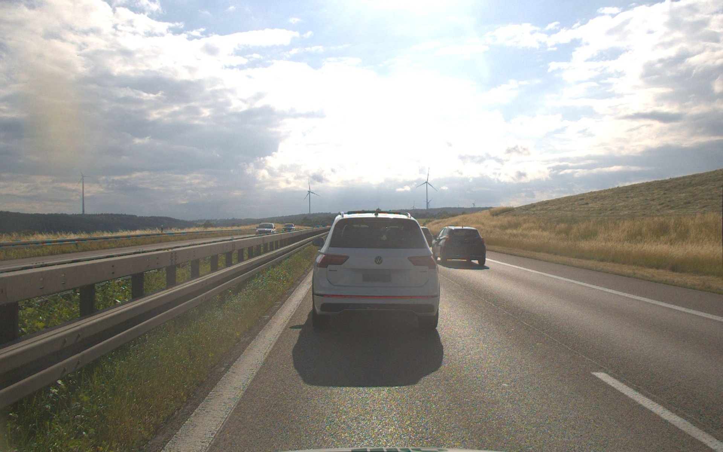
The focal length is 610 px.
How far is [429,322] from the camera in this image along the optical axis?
8292 millimetres

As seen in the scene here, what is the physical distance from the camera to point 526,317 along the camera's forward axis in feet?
33.0

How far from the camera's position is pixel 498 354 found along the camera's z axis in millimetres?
7402

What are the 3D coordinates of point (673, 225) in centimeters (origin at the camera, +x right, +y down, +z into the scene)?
(2292, 24, 4549)

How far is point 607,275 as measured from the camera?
20013 mm

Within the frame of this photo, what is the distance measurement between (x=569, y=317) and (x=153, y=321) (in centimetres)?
692

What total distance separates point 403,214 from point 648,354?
3466 mm

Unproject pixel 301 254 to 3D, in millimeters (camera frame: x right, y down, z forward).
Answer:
(-2389, 1098, 22023)

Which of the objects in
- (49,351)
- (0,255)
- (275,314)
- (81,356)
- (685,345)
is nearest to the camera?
(49,351)

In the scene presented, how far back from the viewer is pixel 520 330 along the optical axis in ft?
28.7

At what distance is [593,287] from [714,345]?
790 centimetres

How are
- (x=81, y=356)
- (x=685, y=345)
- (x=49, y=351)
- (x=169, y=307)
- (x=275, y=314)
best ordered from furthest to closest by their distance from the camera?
(x=275, y=314) > (x=685, y=345) > (x=169, y=307) > (x=81, y=356) > (x=49, y=351)

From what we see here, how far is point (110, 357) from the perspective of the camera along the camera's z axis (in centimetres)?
526

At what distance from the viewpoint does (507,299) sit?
12552 millimetres

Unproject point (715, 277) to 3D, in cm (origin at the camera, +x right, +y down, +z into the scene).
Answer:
(1120, 168, 1958)

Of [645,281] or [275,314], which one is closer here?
[275,314]

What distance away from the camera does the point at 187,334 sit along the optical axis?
6.85m

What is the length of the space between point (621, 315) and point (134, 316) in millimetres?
8246

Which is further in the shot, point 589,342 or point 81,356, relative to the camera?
point 589,342

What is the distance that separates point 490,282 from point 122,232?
36.8m

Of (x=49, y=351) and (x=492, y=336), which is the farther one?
(x=492, y=336)

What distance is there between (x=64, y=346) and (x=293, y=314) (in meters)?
6.11

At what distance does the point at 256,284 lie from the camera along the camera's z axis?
12000 mm
